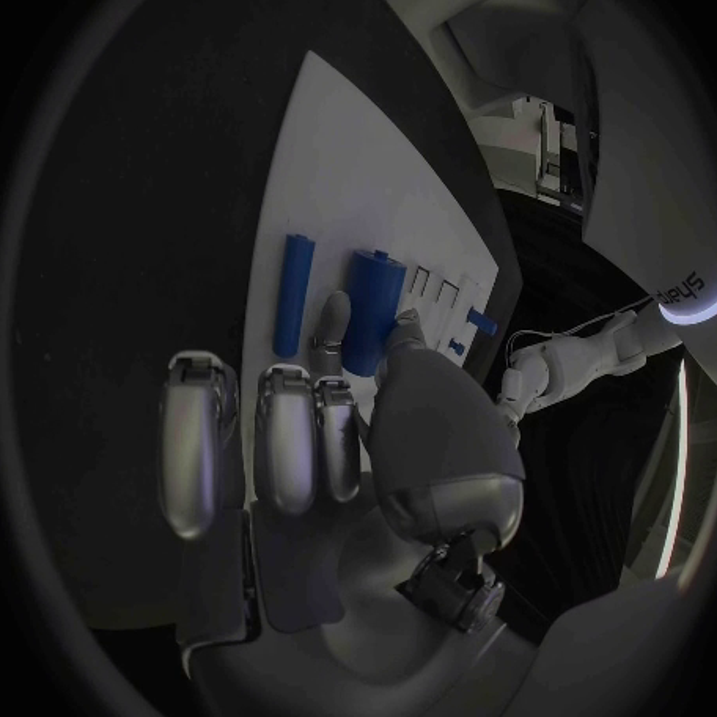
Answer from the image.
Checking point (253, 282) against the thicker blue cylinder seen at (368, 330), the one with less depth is point (253, 282).
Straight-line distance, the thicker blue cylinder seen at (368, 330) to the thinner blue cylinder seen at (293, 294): 5 centimeters.
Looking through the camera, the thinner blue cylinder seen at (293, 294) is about 10 centimeters away.
